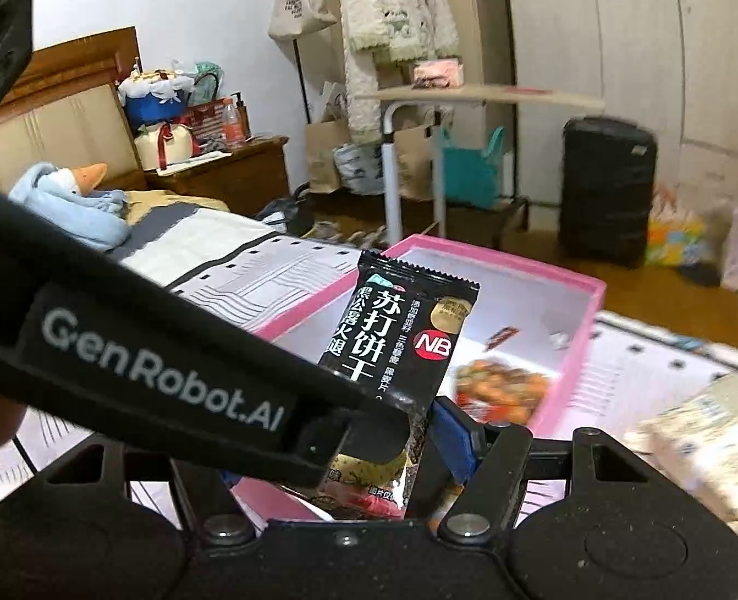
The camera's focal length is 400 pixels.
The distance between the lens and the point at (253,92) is 1.52 m.
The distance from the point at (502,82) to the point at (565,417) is 1.61 m.
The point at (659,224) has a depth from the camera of 1.24 m.
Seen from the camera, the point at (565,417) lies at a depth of 0.32 m.
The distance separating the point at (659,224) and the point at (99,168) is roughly 1.81 m.
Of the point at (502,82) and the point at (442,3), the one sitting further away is the point at (502,82).
